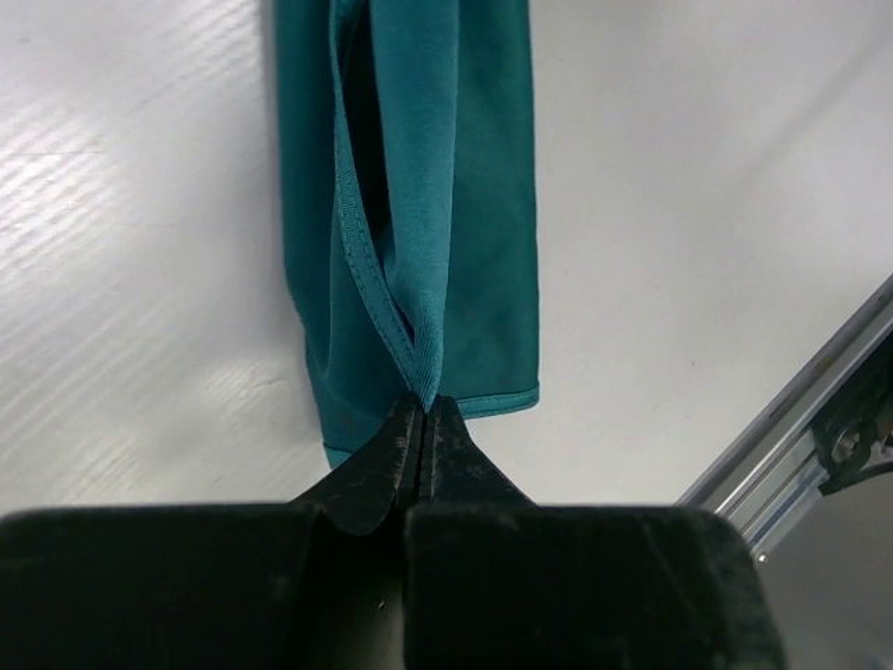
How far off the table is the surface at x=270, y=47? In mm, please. 0 millimeters
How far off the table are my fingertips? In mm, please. 58 millimeters
